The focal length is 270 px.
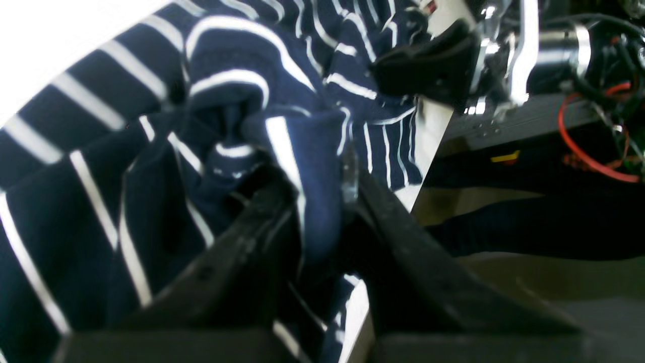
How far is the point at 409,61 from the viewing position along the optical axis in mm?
239

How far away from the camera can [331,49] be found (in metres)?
0.249

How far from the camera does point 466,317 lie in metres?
0.048

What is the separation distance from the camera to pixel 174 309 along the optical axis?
0.173 ft
